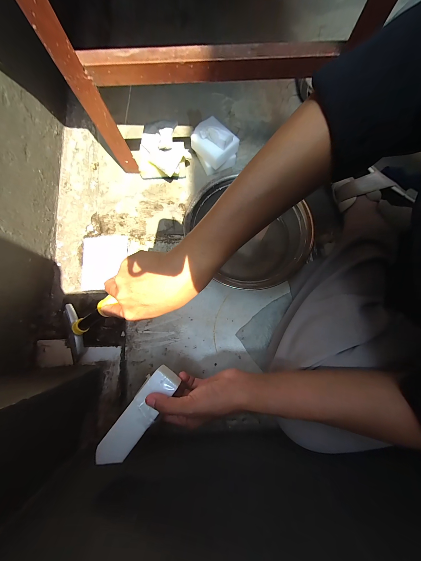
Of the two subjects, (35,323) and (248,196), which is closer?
(248,196)

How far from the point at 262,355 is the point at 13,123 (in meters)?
0.64

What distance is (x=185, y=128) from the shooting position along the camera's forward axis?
51.3 centimetres

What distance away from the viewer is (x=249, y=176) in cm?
19.3

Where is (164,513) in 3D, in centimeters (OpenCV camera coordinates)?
(-4.9, 24.8, 22.5)

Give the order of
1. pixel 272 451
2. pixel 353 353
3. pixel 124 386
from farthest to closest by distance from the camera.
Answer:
pixel 124 386, pixel 272 451, pixel 353 353

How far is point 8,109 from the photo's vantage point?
0.39 meters

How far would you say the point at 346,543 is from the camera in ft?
0.73

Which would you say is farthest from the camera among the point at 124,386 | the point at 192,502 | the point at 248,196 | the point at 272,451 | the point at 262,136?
the point at 262,136

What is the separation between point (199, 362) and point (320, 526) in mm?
253

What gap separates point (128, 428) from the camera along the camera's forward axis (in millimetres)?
263

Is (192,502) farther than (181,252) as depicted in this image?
Yes

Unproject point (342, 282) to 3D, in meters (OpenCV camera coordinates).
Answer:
(0.231, 0.004, 0.369)

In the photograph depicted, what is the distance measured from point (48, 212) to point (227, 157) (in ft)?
1.35

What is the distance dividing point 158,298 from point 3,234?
35.0cm

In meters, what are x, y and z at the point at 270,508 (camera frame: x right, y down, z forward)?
(0.071, 0.268, 0.248)

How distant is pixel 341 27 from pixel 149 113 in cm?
57.8

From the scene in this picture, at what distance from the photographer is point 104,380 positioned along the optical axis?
399 millimetres

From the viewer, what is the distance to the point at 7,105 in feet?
1.26

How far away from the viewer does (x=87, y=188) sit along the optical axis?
507mm

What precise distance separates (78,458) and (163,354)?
0.18 m

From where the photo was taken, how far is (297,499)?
26.2 centimetres

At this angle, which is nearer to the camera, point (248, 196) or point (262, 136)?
point (248, 196)
